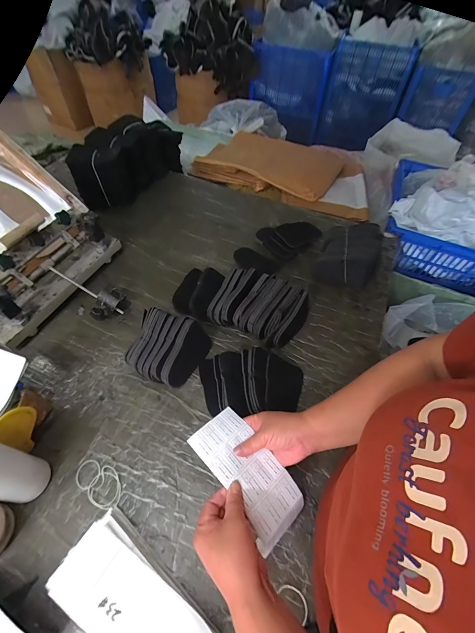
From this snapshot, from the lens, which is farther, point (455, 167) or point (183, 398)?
point (455, 167)

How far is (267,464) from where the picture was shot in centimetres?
41.9

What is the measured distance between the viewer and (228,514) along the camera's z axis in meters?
0.347

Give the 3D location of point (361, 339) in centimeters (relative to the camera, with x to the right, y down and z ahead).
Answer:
(28.5, 5.2, 65.1)

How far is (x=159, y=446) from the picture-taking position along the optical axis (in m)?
0.515

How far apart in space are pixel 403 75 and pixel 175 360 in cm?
195.4

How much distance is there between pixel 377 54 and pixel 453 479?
2.129 metres

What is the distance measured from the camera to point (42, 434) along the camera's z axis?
0.519 m

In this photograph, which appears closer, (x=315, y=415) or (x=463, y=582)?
(x=463, y=582)

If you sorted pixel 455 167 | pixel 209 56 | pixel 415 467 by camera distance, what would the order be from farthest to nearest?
pixel 209 56
pixel 455 167
pixel 415 467

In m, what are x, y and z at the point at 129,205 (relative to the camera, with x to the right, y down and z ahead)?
(-0.343, -0.352, 0.901)

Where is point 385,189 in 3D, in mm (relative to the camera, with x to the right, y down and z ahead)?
(555, -478, 1066)

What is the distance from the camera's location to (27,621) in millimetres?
378

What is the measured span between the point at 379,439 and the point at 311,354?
14.89 inches

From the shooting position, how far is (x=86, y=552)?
1.301ft

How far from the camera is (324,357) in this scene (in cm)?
62.7

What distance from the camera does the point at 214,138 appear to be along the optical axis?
1.313 m

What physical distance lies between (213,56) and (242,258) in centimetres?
189.0

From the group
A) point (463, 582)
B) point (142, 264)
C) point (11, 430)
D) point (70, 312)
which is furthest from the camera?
point (142, 264)

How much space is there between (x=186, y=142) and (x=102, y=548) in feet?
4.757

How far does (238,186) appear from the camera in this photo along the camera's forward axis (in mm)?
1015

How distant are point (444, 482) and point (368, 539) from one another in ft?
0.241
